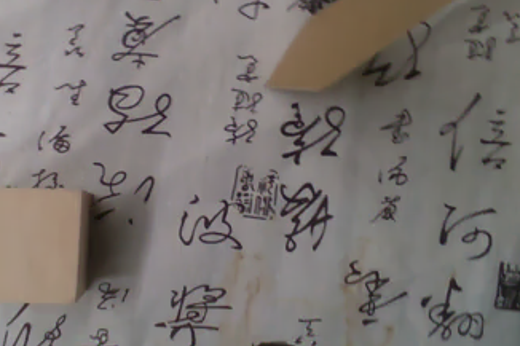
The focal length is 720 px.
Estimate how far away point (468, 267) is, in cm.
44.6
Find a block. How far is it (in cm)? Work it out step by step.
Position in the image: (24, 267)
Endpoints: (24, 302), (29, 189)
Size in pixels = sqrt((29 - 24)^2 + (302 - 189)^2) = 113 px
Real size: about 6.0 cm
Distance = focal length * real size / size in pixels = 720 * 6.0 / 113 = 38.2 cm
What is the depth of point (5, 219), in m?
0.384
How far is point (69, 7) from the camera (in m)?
0.447
